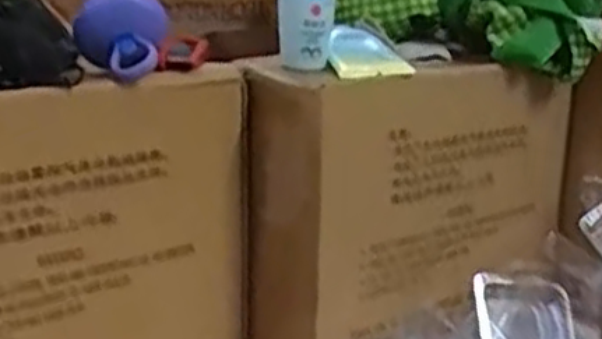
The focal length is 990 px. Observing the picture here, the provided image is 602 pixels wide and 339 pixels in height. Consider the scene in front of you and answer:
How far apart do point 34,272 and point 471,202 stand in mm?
341

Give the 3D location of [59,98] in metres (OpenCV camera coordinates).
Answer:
(-0.146, -0.043, 0.604)

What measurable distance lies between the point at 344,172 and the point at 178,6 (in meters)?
0.311

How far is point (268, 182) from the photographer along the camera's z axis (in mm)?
693

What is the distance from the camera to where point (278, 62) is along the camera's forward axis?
70.8 cm

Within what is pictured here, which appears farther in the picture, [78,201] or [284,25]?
[284,25]

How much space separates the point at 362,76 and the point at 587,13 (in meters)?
0.193

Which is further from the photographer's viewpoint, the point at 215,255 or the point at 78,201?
the point at 215,255

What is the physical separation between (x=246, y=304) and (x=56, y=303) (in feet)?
0.491

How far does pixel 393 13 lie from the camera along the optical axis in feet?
2.579

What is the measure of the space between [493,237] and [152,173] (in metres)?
0.300

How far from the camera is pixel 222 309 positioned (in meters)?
0.719

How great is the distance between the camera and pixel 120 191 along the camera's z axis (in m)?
0.643

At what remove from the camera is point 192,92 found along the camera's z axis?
0.662 metres

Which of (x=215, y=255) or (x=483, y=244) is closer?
(x=215, y=255)

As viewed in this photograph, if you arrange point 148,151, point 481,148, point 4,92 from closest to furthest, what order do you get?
point 4,92 → point 148,151 → point 481,148

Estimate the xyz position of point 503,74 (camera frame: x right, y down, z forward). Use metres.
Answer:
(0.155, -0.073, 0.750)

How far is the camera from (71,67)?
0.619 meters

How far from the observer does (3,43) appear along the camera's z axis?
596 millimetres

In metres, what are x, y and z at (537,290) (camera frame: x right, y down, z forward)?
(0.171, 0.088, 0.714)

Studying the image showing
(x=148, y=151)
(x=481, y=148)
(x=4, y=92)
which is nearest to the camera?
(x=4, y=92)

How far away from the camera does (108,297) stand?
0.661 m

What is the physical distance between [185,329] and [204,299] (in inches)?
0.99
